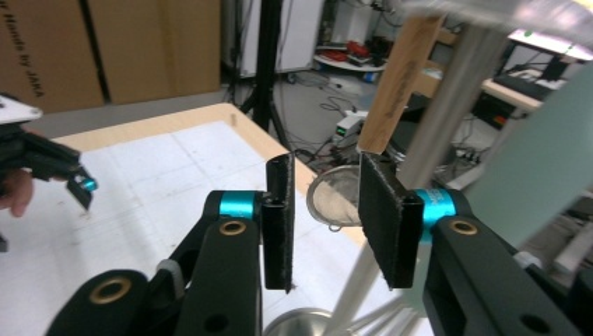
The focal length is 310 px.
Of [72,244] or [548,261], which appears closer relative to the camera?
[72,244]

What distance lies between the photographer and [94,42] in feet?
5.714

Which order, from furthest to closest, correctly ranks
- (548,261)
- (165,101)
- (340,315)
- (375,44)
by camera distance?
(375,44)
(165,101)
(548,261)
(340,315)

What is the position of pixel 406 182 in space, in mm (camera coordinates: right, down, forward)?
(62, 9, 172)

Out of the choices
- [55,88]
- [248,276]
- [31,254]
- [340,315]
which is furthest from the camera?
[55,88]

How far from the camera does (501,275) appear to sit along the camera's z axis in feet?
0.168

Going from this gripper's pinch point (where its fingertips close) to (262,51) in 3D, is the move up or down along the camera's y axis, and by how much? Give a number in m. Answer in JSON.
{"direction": "up", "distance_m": 0.592}

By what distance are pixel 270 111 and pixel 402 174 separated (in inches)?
61.08

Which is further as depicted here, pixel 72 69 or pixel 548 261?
pixel 72 69

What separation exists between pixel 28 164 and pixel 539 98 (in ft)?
5.452

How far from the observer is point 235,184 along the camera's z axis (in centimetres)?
59.0

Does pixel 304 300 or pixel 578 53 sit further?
pixel 578 53

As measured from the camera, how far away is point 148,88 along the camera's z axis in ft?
6.510

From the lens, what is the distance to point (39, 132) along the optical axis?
5.272 ft

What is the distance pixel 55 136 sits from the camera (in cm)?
159.7

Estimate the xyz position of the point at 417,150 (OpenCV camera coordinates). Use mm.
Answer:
(64, -9, 160)

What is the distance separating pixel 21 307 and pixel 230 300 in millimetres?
475

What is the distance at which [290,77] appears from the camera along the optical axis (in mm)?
2666

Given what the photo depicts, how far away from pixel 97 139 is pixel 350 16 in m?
2.773

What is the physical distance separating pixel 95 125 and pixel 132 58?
0.459 m

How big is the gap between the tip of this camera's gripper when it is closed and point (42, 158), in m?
0.366

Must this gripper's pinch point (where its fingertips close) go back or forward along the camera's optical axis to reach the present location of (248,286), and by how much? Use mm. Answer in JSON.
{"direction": "back", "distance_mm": 63}

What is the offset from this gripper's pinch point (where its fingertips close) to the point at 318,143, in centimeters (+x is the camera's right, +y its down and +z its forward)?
(12.8, -16.0, 185.2)

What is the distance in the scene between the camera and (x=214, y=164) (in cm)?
62.6

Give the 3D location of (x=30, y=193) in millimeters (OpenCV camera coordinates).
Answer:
(-312, 31, 352)

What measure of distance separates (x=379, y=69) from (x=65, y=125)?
8.259ft

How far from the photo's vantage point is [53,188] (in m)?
0.516
